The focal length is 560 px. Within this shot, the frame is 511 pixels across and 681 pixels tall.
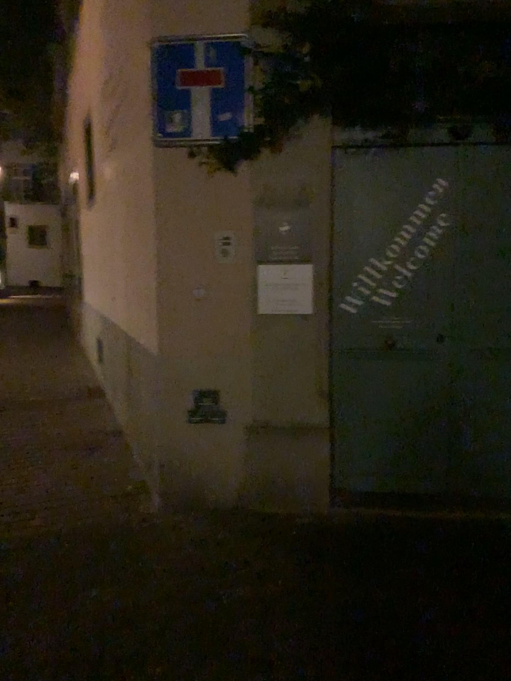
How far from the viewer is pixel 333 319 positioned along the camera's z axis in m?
3.15

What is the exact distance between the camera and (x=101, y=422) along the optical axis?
193 inches

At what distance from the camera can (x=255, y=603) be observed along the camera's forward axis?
2.37 meters

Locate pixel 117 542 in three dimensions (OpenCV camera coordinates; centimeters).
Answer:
(-72, 109, 295)

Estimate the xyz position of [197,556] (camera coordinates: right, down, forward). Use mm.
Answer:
(-281, 1093, 2766)

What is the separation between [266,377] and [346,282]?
705 mm

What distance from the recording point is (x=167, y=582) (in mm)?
2547

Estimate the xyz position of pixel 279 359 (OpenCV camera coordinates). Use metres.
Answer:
(0.14, 0.15, 3.19)

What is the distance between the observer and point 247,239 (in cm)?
312

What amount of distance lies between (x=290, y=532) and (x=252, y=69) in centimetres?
243

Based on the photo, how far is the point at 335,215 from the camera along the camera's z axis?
10.0 feet

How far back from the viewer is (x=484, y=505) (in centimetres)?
321

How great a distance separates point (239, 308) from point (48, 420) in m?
2.62

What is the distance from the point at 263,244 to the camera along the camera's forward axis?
311cm

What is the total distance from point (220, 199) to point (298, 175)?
1.49 ft

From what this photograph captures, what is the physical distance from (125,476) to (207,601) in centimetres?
159

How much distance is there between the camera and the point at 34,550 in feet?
9.57

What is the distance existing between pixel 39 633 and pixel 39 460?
2.06 m
